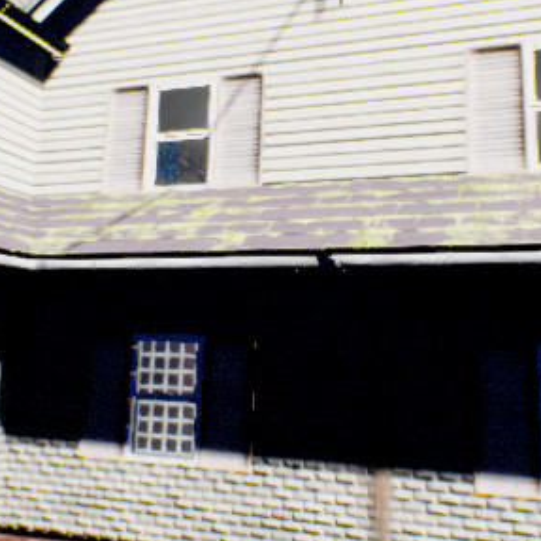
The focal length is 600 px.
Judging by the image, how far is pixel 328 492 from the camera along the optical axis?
7.11 meters

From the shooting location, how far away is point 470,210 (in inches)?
244

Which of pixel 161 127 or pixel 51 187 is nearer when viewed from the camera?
pixel 51 187

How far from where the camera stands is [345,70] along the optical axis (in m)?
7.60

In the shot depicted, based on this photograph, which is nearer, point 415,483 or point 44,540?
point 415,483

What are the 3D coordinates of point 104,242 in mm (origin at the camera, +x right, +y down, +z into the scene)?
(-1943, -365, 7274)

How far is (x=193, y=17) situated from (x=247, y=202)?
121 inches

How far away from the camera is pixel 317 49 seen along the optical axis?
7764 mm

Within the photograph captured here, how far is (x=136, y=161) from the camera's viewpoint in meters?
8.51

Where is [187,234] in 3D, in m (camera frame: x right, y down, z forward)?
(-0.94, -0.44, 7.01)

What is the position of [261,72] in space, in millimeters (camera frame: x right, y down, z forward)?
(-112, -2695, 7993)

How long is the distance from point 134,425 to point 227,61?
5026mm

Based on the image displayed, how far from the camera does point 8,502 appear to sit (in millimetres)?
8602

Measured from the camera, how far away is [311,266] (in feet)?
19.7

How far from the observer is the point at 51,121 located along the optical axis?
913 cm

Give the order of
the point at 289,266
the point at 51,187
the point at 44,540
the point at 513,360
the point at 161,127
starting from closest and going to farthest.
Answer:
the point at 289,266
the point at 513,360
the point at 44,540
the point at 51,187
the point at 161,127

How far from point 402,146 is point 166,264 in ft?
10.4

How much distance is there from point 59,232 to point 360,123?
160 inches

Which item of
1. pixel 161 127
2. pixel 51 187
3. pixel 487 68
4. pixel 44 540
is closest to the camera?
pixel 487 68

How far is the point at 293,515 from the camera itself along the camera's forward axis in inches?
285

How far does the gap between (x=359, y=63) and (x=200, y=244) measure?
10.3ft

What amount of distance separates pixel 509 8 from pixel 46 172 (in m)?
6.77
